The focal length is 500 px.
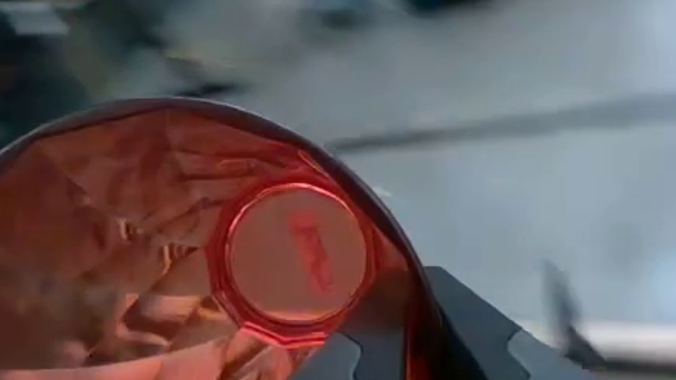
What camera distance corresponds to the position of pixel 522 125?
1810mm

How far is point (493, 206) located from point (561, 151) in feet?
1.010

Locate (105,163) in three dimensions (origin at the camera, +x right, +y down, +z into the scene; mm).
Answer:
(-55, -6, 122)

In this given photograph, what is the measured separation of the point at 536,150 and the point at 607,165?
24.4 centimetres

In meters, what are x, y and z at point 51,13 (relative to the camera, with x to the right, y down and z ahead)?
(-1.691, -1.048, 3.074)

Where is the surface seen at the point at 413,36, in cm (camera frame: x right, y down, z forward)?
(39.5, -79.5, 257.8)

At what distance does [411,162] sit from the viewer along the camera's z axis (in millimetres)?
1939

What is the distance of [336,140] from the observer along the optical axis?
2252 millimetres

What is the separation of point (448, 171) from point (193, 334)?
5.732 feet

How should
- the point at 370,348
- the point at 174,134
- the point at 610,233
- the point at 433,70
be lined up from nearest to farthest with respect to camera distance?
1. the point at 370,348
2. the point at 174,134
3. the point at 610,233
4. the point at 433,70

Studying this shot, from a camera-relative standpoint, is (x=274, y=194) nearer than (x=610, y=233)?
Yes

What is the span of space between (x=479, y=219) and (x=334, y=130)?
93.1 centimetres

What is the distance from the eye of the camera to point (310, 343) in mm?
122

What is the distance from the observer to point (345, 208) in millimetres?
120

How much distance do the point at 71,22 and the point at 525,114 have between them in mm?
2787

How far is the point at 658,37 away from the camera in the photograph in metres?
1.814

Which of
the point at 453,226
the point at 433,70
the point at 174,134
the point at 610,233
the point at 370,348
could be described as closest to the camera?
the point at 370,348

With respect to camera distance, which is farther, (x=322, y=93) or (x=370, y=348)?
(x=322, y=93)

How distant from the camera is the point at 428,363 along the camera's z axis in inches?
3.32

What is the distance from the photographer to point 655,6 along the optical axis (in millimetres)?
1942

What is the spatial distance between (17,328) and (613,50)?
7.139 ft

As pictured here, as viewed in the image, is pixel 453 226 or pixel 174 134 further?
pixel 453 226

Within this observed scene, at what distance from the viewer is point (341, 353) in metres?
0.066
